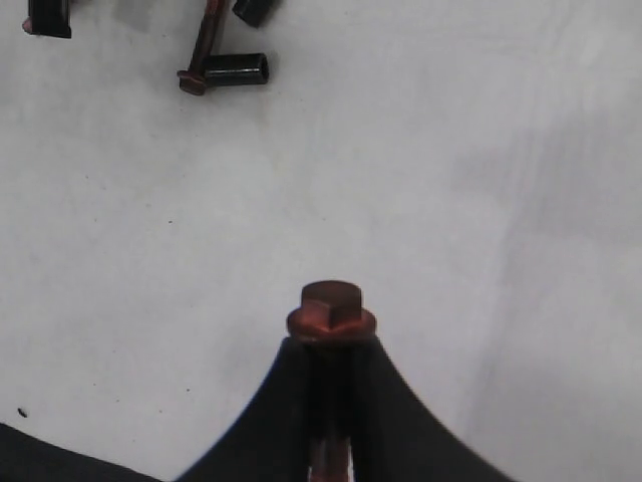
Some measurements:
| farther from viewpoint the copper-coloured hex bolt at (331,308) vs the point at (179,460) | point at (179,460) |
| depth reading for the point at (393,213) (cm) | 29.0 |
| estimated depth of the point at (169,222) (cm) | 31.5 |
